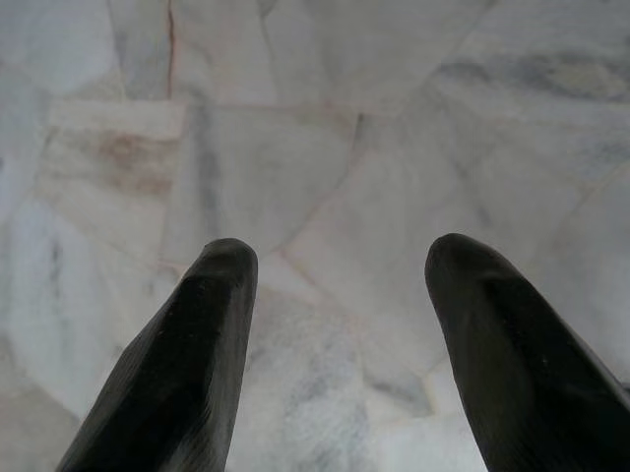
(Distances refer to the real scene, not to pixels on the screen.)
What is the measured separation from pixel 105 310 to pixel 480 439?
867 mm

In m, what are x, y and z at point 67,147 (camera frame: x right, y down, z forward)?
(-0.537, -0.200, 0.862)

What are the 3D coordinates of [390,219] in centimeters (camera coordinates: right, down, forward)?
(12.2, -3.2, 66.8)

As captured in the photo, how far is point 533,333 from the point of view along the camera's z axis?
0.06 metres

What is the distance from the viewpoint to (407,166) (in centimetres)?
67.5

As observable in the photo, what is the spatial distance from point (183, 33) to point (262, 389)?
2.350ft

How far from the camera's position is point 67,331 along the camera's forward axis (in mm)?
824

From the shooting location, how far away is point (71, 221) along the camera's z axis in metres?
0.84

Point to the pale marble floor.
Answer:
[325,129]

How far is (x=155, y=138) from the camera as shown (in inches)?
32.02

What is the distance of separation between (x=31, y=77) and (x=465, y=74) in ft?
3.05

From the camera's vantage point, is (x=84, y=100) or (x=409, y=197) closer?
(x=409, y=197)

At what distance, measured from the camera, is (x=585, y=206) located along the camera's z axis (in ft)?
1.99

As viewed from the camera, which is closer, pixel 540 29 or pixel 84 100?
pixel 540 29

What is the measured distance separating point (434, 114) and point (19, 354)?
962mm

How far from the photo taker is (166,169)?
80.1cm

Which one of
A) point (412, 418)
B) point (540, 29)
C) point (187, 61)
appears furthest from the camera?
point (187, 61)

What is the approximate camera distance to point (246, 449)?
688 millimetres
